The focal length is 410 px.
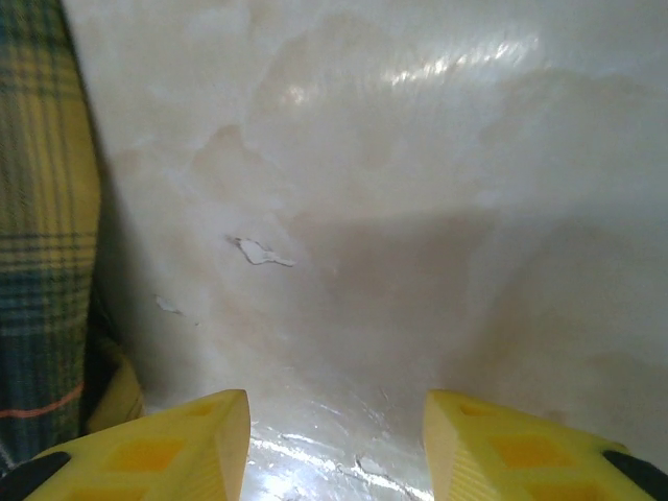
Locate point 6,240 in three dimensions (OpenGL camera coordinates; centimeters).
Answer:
(-8.1, 0.4, -10.1)

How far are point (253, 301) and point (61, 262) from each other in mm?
54

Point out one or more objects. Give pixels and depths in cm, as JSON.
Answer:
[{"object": "plaid cloth", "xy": [42, 239], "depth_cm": 10.6}]

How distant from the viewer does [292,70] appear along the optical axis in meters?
0.074

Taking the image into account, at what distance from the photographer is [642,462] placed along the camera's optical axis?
0.061 meters

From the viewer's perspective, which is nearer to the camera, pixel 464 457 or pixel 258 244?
pixel 464 457

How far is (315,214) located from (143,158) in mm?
51

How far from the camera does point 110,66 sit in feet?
0.311

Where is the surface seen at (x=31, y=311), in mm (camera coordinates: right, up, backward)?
(-80, -15, -108)

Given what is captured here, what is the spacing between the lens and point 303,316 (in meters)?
0.103

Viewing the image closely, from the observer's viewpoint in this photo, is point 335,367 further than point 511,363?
Yes

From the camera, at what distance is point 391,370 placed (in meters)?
0.096

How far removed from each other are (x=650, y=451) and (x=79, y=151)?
144mm

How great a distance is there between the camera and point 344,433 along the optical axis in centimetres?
11.7

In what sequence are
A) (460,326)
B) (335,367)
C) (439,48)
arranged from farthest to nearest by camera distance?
(335,367) > (460,326) > (439,48)

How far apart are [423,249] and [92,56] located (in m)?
0.089

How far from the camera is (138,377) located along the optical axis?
170mm

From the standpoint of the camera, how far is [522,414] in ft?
0.250
